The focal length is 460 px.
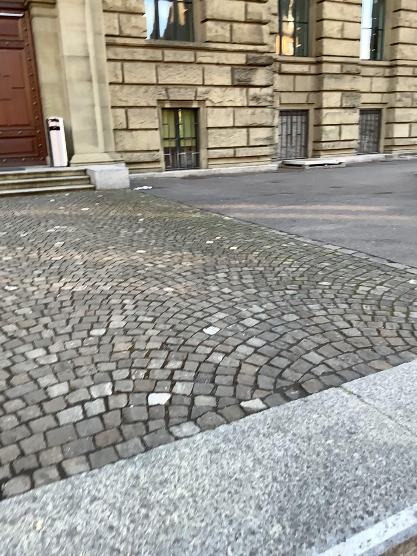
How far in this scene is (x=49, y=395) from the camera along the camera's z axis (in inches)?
79.0

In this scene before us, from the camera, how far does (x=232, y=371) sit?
217cm

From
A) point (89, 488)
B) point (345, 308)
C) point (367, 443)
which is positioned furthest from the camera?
point (345, 308)

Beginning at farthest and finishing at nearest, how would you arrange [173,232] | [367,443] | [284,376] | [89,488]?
1. [173,232]
2. [284,376]
3. [367,443]
4. [89,488]

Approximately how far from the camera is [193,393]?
2000 millimetres

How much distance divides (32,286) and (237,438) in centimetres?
224

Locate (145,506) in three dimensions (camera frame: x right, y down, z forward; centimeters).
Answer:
(-19, 71, 140)

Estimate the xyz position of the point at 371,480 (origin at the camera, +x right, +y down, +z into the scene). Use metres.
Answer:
(0.52, 0.66, 1.46)

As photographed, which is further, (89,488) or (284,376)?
(284,376)

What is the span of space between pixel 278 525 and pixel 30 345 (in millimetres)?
1671

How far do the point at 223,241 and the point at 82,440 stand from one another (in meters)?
3.07

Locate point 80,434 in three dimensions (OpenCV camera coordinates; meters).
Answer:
(-0.48, 0.62, 1.75)

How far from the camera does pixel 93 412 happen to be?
1.88m

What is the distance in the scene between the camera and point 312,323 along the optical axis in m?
2.66

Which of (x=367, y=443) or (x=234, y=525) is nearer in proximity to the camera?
(x=234, y=525)

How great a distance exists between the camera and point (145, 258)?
4031 millimetres

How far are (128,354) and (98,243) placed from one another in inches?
95.3

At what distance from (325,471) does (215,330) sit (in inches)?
47.0

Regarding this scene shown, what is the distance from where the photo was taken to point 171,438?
1.70 metres

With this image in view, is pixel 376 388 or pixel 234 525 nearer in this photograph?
pixel 234 525

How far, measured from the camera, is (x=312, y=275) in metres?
3.48

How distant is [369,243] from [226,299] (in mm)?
1941

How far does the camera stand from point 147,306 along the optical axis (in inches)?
117
